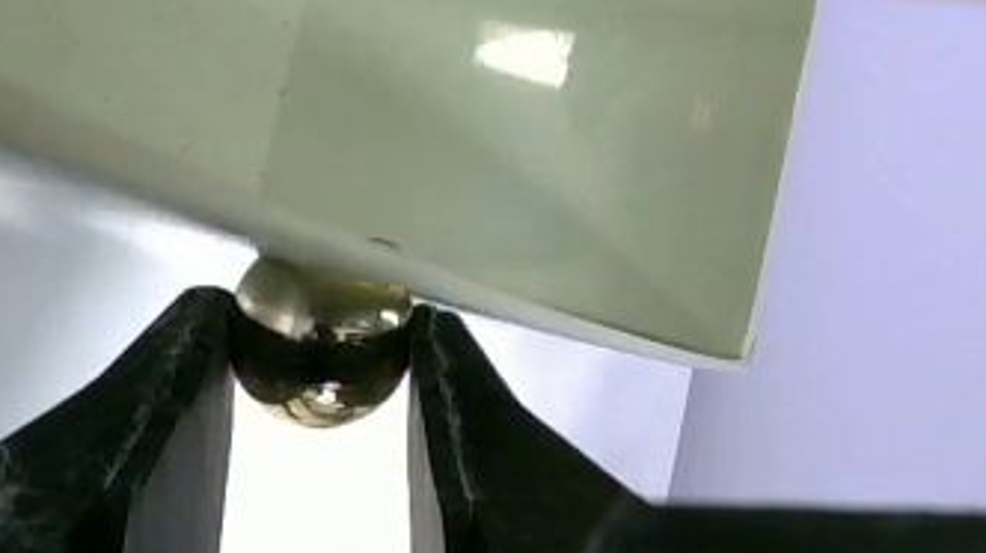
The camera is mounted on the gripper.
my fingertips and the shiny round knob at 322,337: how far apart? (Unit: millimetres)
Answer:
18 mm
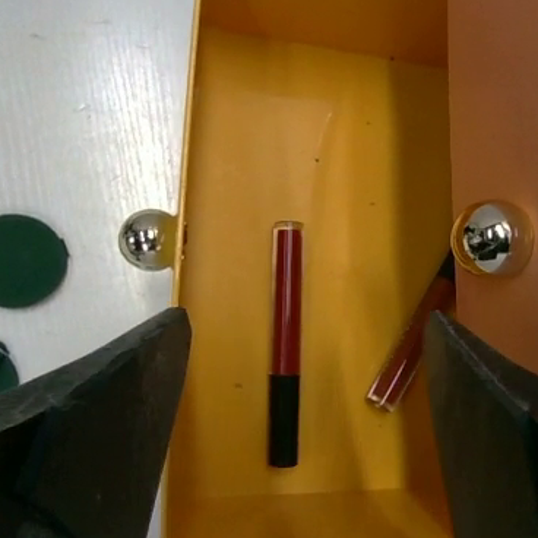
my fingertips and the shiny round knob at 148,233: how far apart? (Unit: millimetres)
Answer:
83 mm
